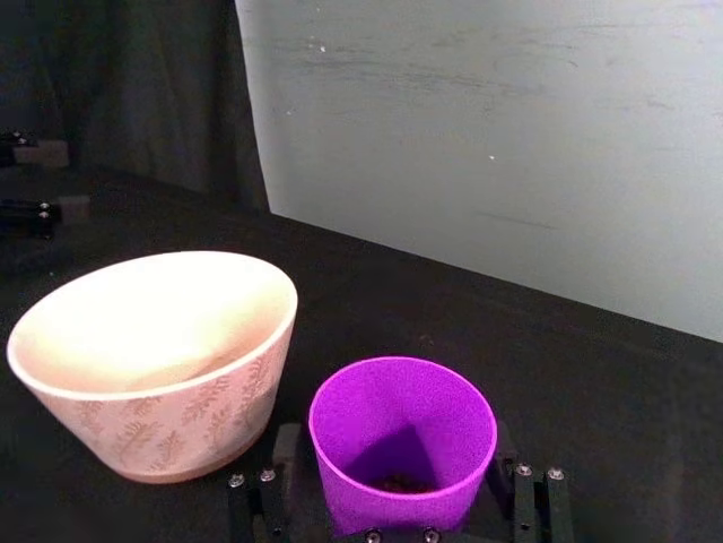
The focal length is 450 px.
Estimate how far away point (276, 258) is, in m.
0.450
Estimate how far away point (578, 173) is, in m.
0.615
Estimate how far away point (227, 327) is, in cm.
28.9
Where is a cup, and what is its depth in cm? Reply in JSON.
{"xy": [401, 434], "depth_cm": 16.4}
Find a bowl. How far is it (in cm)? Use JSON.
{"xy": [159, 341], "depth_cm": 28.0}
